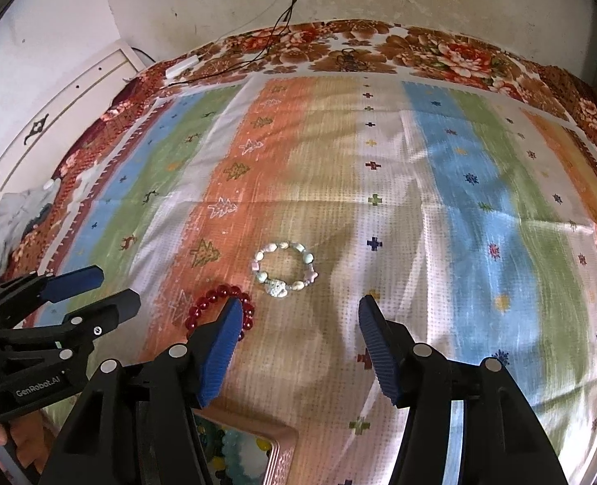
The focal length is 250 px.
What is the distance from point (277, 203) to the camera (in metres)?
0.301

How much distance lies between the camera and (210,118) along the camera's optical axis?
462mm

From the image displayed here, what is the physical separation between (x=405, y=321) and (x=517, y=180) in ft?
0.965

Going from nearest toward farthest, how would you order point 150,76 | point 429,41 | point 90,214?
point 90,214
point 429,41
point 150,76

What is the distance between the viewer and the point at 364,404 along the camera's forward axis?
6.49 inches

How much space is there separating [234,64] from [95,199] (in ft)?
1.886

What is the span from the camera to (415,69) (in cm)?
49.7

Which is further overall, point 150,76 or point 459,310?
point 150,76

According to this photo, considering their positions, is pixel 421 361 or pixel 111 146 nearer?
pixel 421 361

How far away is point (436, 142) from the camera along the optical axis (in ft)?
1.059

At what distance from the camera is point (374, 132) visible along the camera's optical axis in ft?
1.154

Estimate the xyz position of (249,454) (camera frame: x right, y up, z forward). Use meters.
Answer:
(-0.042, -0.178, 0.153)

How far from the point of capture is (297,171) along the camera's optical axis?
0.327 m

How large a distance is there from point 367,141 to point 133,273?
0.374 m

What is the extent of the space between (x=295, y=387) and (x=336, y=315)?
73 mm

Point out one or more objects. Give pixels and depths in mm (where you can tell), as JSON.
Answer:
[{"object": "red bracelet", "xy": [215, 297]}, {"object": "white bracelet", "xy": [285, 271]}, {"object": "striped cloth", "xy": [470, 203], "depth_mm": 251}]

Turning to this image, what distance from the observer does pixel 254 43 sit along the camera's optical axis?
0.680 metres

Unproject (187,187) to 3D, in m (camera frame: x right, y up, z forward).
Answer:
(-0.168, 0.083, 0.350)
